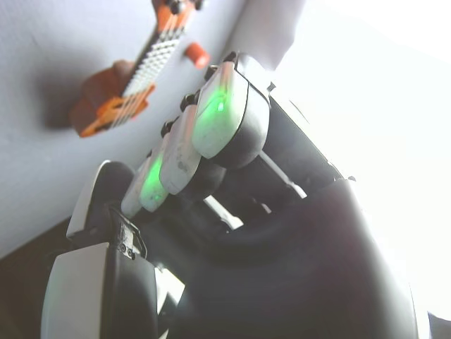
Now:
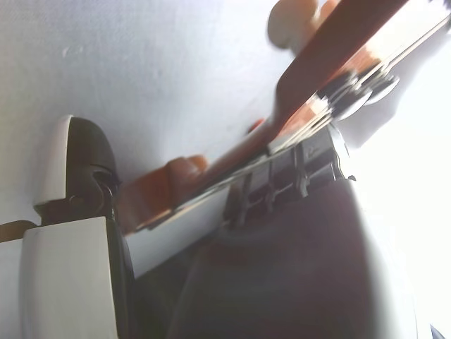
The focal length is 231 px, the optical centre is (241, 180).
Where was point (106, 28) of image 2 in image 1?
out of view
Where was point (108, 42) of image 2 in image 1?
out of view
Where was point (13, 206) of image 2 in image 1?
[3, 98]
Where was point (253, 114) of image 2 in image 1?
[184, 37]
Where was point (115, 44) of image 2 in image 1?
out of view
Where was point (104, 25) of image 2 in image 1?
out of view
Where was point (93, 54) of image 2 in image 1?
out of view
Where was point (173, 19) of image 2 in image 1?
out of view
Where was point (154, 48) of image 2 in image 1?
out of view
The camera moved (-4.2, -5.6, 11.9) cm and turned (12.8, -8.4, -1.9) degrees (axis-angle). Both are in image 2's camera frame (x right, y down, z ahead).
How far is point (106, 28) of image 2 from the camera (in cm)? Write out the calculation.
Match in image 1: out of view, so can't triangulate
Depth by eye ≈ 12.8 cm
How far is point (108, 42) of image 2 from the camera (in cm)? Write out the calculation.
Match in image 1: out of view, so can't triangulate
Depth by eye ≈ 13.4 cm
